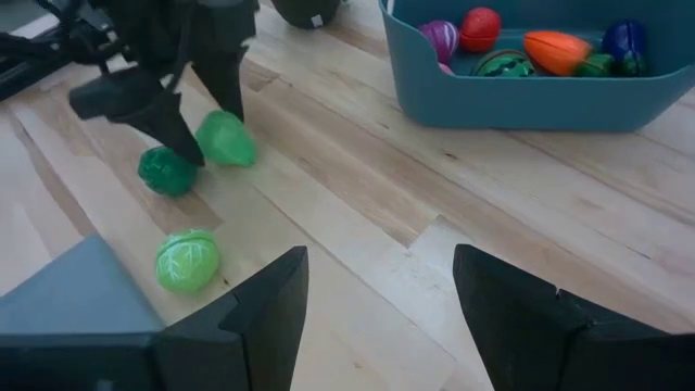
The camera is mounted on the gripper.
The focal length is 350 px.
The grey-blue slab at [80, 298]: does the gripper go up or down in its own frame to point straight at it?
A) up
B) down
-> B) down
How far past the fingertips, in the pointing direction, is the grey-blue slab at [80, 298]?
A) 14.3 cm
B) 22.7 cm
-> A) 14.3 cm
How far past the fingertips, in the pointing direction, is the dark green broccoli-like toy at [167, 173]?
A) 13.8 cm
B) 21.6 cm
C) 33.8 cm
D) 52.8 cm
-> B) 21.6 cm
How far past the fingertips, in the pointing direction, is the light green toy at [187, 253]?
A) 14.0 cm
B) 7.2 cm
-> A) 14.0 cm
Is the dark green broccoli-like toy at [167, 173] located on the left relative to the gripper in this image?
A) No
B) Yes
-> B) Yes
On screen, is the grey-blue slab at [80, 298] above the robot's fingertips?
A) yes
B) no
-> B) no
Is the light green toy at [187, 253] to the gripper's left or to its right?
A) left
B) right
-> A) left
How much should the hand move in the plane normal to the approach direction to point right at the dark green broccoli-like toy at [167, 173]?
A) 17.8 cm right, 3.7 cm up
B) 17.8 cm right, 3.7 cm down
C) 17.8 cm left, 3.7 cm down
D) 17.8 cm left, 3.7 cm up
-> C) 17.8 cm left, 3.7 cm down
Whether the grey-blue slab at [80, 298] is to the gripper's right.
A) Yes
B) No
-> B) No
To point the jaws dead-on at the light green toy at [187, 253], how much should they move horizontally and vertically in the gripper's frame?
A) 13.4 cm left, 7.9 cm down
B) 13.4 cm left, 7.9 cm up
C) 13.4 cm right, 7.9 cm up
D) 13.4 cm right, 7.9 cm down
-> A) 13.4 cm left, 7.9 cm down
